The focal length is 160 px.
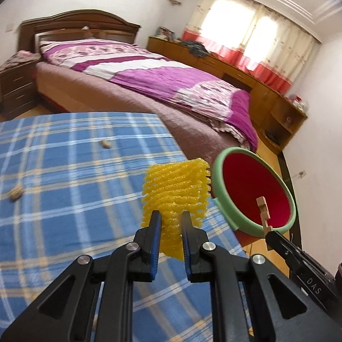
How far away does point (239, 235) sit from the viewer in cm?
29.4

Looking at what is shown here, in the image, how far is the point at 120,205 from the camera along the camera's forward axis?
0.23m

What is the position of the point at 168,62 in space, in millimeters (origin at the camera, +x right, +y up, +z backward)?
(-36, 1381, -1719)

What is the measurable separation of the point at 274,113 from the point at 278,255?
2.15m

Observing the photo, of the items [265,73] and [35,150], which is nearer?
[35,150]

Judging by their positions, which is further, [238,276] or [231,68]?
[231,68]

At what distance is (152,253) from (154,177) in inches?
3.22

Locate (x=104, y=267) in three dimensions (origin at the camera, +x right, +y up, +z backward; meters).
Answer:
(-0.033, -0.047, -0.065)

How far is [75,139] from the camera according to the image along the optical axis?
0.948 ft

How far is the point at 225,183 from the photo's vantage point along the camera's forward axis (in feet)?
1.55

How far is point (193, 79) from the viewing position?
4.002 ft

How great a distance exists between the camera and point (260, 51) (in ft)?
6.85

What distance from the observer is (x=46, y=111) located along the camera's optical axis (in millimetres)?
1122

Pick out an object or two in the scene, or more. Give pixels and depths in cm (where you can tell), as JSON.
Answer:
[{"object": "nightstand", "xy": [16, 84]}, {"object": "yellow foam net sleeve", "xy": [175, 194]}, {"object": "blue plaid table", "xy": [69, 171], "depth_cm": 23.4}]

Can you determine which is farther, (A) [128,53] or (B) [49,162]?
(A) [128,53]

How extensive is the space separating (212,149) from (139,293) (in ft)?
2.17

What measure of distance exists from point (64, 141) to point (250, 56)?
3.40m

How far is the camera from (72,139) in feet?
0.94
